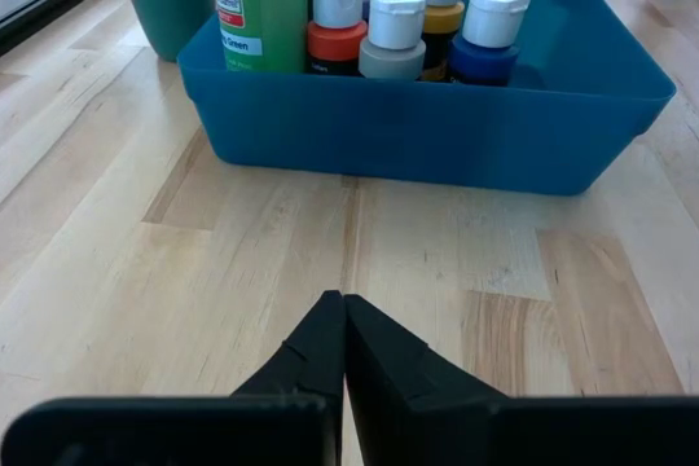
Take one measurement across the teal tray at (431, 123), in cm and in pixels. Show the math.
Physical span ≈ 23.7 cm
Edges: (190, 97), (672, 97)
Span in pixels = 672 - 190 = 482 px
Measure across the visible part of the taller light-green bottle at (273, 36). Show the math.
Physical span ≈ 4.6 cm
Edges: (221, 36), (306, 36)
Span in pixels = 306 - 221 = 85 px
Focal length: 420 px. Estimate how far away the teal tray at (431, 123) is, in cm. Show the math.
Depth = focal length * physical span / span in pixels = 420 * 23.7 / 482 = 20.7 cm
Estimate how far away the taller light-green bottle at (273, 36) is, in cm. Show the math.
Depth = focal length * physical span / span in pixels = 420 * 4.6 / 85 = 22.7 cm
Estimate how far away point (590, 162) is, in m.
0.223
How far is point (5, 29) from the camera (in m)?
0.407
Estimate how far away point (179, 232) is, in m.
0.236
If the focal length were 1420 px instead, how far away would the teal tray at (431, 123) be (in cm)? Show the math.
Depth = focal length * physical span / span in pixels = 1420 * 23.7 / 482 = 69.8 cm
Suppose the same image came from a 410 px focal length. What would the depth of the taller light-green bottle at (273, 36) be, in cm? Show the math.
Depth = focal length * physical span / span in pixels = 410 * 4.6 / 85 = 22.2 cm
